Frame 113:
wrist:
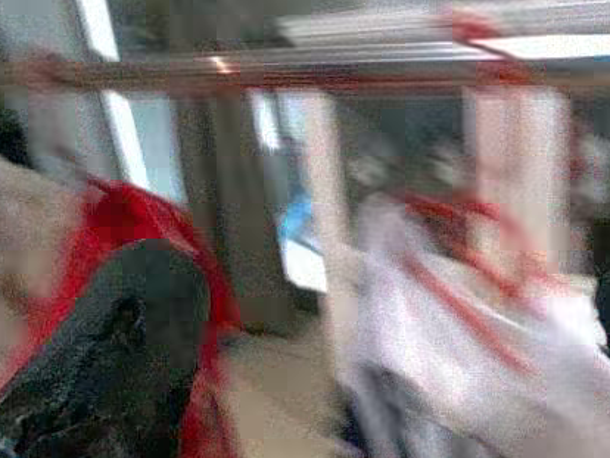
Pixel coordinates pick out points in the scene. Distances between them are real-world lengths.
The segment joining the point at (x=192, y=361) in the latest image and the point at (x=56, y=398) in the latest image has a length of 3 centimetres.
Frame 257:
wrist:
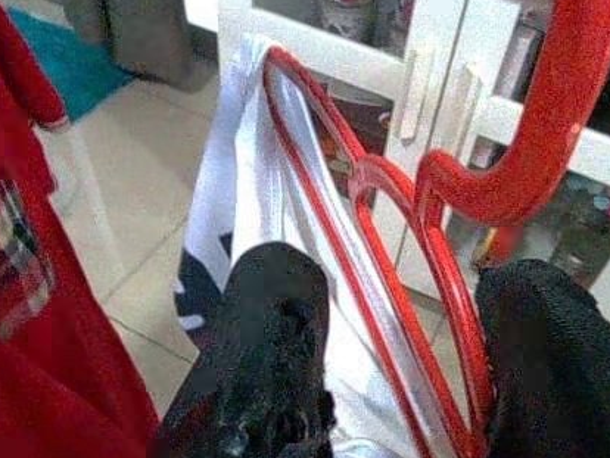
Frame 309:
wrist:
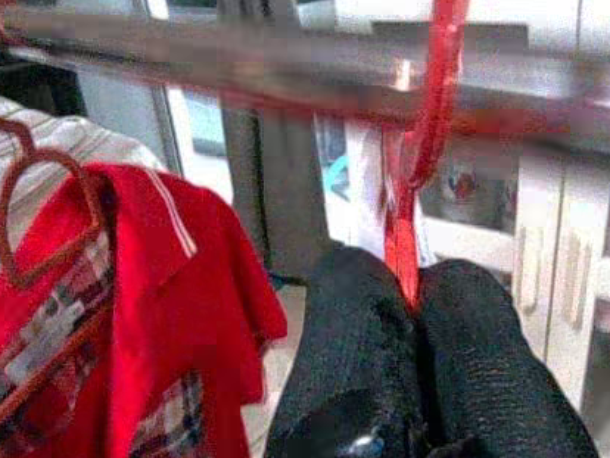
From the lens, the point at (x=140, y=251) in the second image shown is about 116 centimetres away.
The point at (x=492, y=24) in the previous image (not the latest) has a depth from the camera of 68 centimetres.
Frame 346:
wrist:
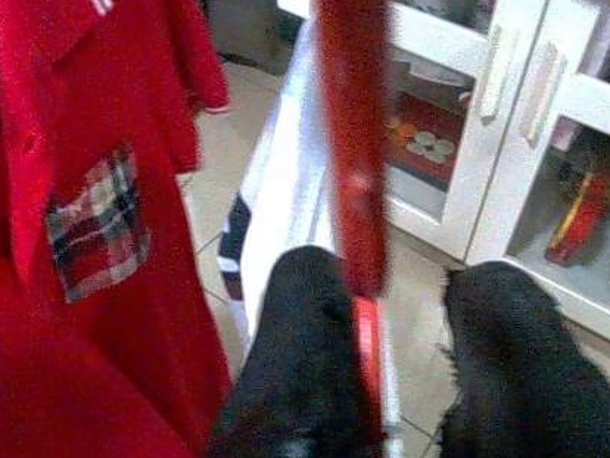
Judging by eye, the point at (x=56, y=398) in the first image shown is 6 centimetres from the camera.
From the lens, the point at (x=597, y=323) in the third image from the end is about 7 centimetres away.
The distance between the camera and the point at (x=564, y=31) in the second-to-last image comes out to 71 centimetres.
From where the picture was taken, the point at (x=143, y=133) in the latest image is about 43 centimetres away.
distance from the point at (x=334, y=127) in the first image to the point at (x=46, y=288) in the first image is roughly 61 centimetres
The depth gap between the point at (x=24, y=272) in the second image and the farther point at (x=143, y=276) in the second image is 72 centimetres.
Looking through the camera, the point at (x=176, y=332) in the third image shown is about 40 centimetres away.
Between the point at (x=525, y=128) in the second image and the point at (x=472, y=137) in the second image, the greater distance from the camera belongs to the point at (x=472, y=137) in the second image.
